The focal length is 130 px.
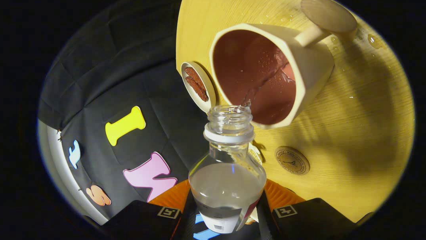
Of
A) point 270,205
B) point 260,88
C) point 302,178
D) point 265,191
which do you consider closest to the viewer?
point 270,205

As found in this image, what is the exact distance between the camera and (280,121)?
6.9 centimetres

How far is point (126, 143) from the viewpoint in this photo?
2.094ft

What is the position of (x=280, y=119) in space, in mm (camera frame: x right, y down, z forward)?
(42, -1, 73)

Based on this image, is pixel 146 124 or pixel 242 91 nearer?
pixel 242 91

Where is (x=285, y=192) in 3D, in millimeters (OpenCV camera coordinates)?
(62, 73, 83)

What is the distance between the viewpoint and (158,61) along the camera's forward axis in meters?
0.80

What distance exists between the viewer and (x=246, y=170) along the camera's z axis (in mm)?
85

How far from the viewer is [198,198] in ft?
0.27

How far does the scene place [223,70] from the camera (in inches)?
4.18

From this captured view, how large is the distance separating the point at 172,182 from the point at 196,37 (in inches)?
28.44

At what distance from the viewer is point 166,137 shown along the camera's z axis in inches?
26.38

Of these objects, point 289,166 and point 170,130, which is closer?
point 289,166

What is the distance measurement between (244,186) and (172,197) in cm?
6.2

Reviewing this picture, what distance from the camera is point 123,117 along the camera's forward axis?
2.245 feet

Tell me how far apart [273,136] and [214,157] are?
216mm
